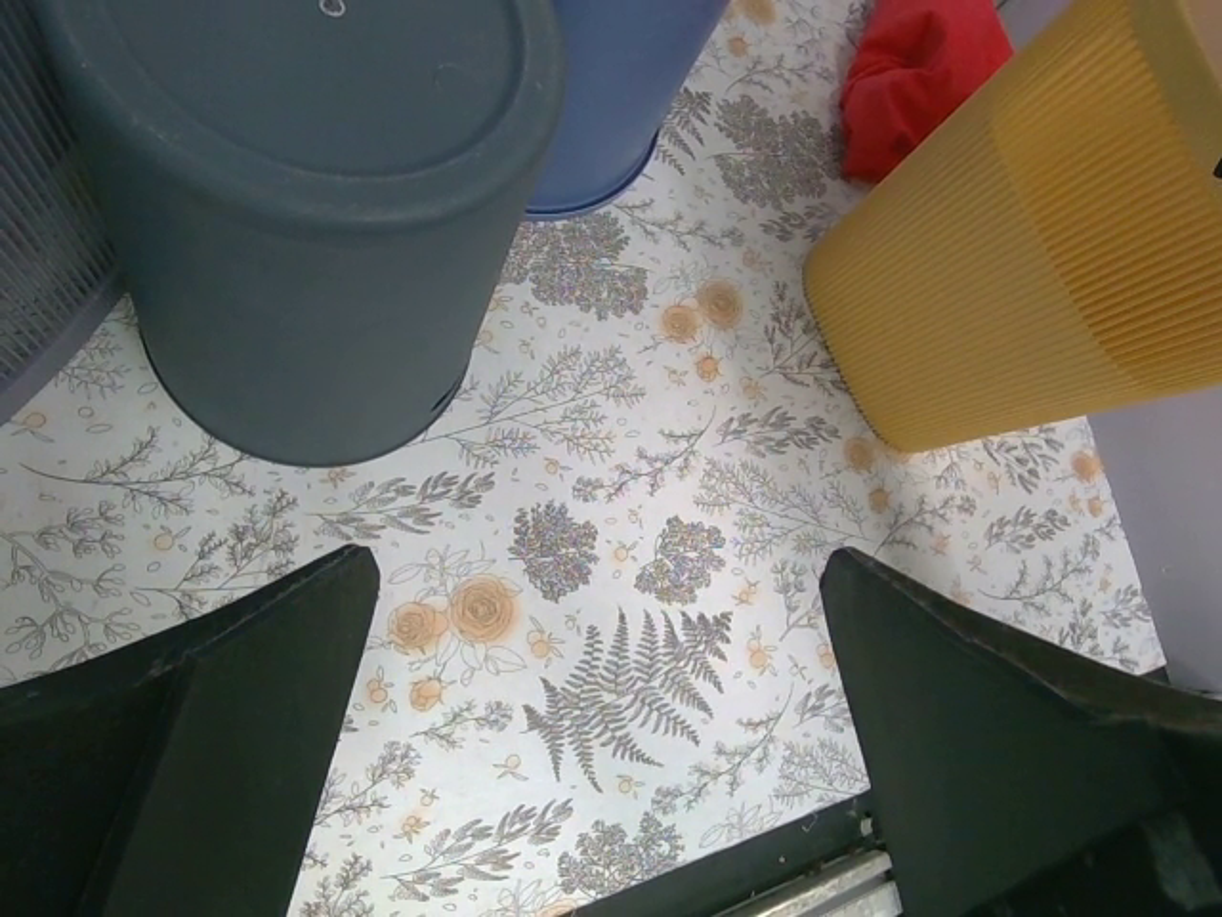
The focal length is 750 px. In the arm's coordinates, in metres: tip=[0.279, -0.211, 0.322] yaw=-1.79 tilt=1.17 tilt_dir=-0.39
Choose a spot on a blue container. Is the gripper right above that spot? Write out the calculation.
Blue container: pixel (634, 48)
Going straight down, the gripper lands at: (396, 629)
Gap right in the image ≈ 0.081 m
Gap up in the image ≈ 0.303 m
Image right, in the arm's axes = (cos(yaw), sin(yaw)) = (cos(-1.79), sin(-1.79)) = (-0.217, -0.976)
Image up, in the arm's axes = (-sin(yaw), cos(yaw)) = (0.976, -0.217)
Move = gap right × image right + gap up × image up = 0.081 × (-0.217, -0.976) + 0.303 × (0.976, -0.217) = (0.278, -0.145) m
Target = tip + move = (0.279, -0.211) + (0.278, -0.145) = (0.557, -0.356) m
Distance to move = √(0.278² + (-0.145)²) = 0.314 m
Lined up (within 0.02 m)? 0.314 ≥ 0.02, so no
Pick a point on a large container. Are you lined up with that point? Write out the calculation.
Large container: pixel (1028, 276)
Going straight down, the gripper lands at: (396, 629)
Gap right in the image ≈ 0.298 m
Gap up in the image ≈ 0.189 m
Image right, in the arm's axes = (cos(yaw), sin(yaw)) = (cos(-1.79), sin(-1.79)) = (-0.217, -0.976)
Image up, in the arm's axes = (-sin(yaw), cos(yaw)) = (0.976, -0.217)
Move = gap right × image right + gap up × image up = 0.298 × (-0.217, -0.976) + 0.189 × (0.976, -0.217) = (0.120, -0.332) m
Target = tip + move = (0.279, -0.211) + (0.120, -0.332) = (0.399, -0.543) m
Distance to move = √(0.120² + (-0.332)²) = 0.353 m
Lined up (within 0.02 m)? 0.353 ≥ 0.02, so no
